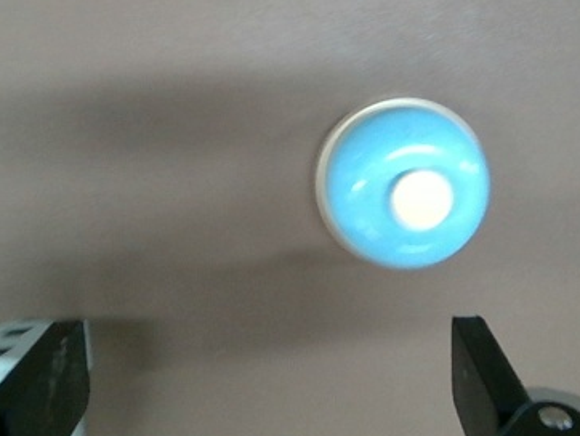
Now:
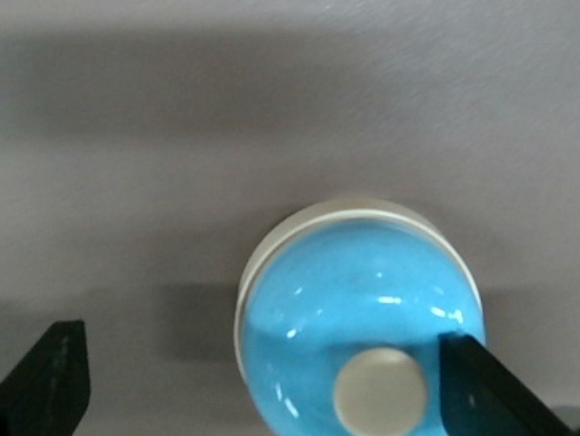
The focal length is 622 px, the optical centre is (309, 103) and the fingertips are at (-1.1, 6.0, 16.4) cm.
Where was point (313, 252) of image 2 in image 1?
[366, 131]
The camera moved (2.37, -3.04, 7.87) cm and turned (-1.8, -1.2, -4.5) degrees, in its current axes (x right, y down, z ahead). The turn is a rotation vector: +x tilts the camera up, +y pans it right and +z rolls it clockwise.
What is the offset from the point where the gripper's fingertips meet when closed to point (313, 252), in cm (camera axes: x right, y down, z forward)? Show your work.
In image 1: (366, 131)
Lens distortion: small
Corrected for the turn = (366, 131) rotated by (1.8, 1.2, 4.5) degrees = (377, 116)
Disparity in y = 116 − 252 = -136 px
Pixels from centre = 116 − 103 = 13 px
Depth = (focal length × move down − pixels from centre × move ahead) ÷ disparity = (622 × (-3.04) − 13 × 7.87) ÷ (-136) = (-1890.88 − 102.31) ÷ (-136) = -1993.19 ÷ (-136) = 14.7 cm
Right of the camera = (x − centre x) × depth ÷ focal length = (313 − 309) × 14.7 ÷ 622 = 0.1 cm
Down from the camera = (y − centre y) × depth ÷ focal length = (252 − 103) × 14.7 ÷ 622 = 3.5 cm
From the fingertips = (right, down, depth) − fingertips = (0.1, 3.5, 14.7) − (-1.1, 6.0, 16.4) = (1.2, -2.5, -1.7) cm
Between the fingers? no
